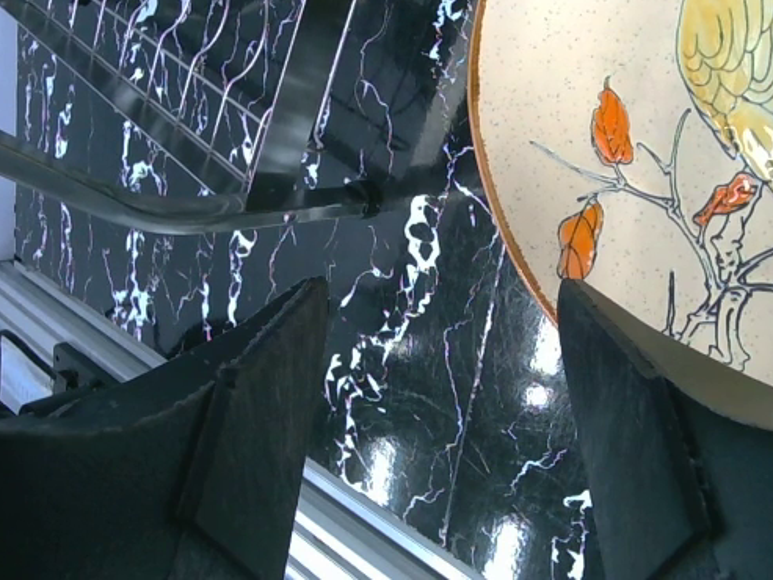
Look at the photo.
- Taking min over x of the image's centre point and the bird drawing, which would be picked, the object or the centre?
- The centre
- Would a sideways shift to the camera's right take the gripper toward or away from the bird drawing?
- Toward
